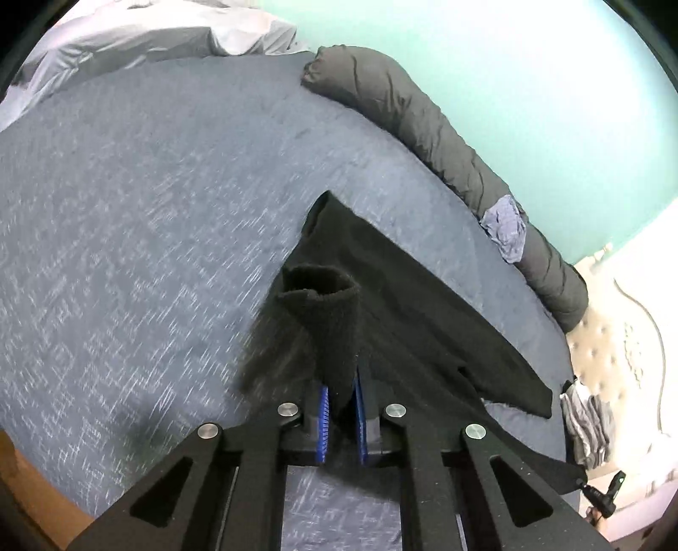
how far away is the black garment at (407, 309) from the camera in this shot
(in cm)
36.4
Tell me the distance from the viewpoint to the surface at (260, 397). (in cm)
20.2
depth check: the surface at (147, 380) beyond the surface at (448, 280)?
nope
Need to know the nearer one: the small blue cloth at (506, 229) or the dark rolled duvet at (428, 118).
dark rolled duvet
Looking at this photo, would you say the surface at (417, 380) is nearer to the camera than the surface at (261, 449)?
nope
